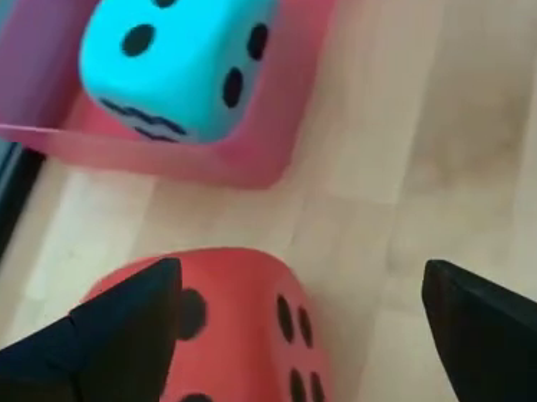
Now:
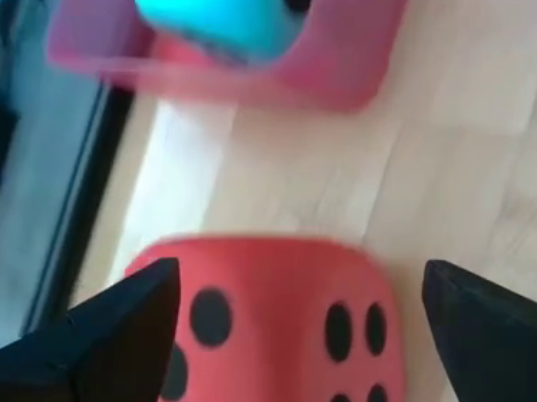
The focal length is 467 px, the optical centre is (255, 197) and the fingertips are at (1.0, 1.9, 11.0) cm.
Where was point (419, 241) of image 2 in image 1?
[324, 284]
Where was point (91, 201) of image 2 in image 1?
out of view
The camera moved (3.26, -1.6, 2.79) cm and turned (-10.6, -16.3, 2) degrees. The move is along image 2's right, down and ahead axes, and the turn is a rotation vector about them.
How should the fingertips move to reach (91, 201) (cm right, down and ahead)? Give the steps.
Same point in image 1: out of view, so can't triangulate
Estimated depth ≈ 33.9 cm
Right of the camera = (x - centre x) · depth / focal length = (91 - 255) · 33.9 / 467 = -11.9 cm
Down from the camera = (y - centre y) · depth / focal length = (201 - 197) · 33.9 / 467 = 0.3 cm
From the fingertips = (right, down, depth) - fingertips = (-11.9, 0.3, 33.9) - (1.0, 1.9, 11.0) = (-12.9, -1.6, 22.9) cm
Between the fingers? no
